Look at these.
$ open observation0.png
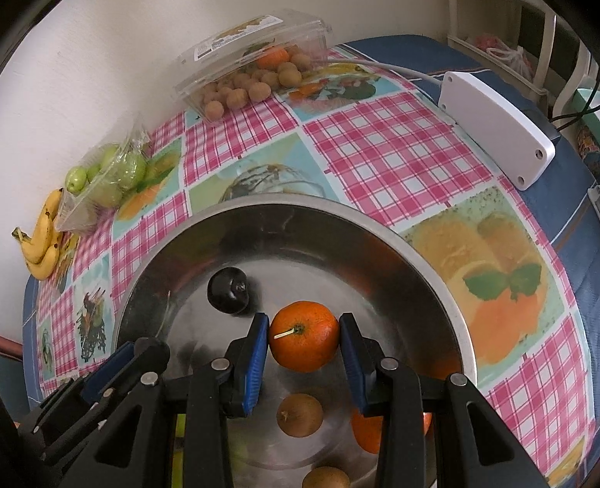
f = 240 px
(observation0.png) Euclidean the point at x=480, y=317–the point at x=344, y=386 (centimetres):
9.1
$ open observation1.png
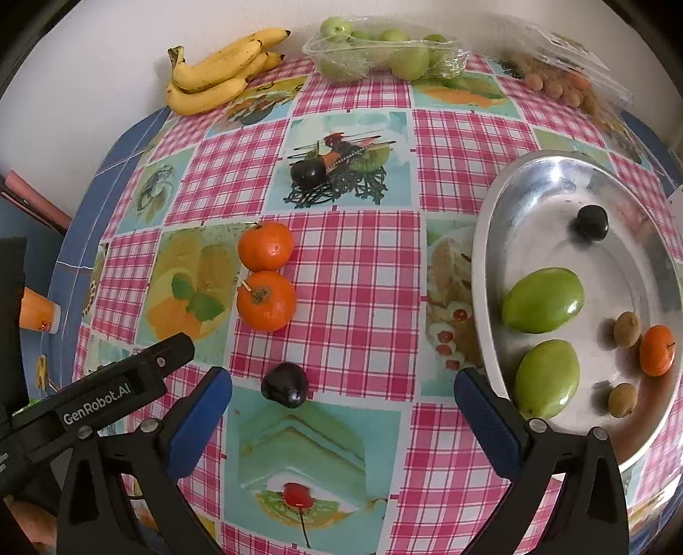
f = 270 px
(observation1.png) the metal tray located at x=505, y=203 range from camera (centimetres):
13.6
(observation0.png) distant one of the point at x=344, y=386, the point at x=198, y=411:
point at x=344, y=386
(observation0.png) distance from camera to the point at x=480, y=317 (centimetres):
10.6
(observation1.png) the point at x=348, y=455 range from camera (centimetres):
12.8
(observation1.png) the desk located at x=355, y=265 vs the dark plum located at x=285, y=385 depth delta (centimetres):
3.7
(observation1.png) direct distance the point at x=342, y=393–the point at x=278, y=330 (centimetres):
5.7
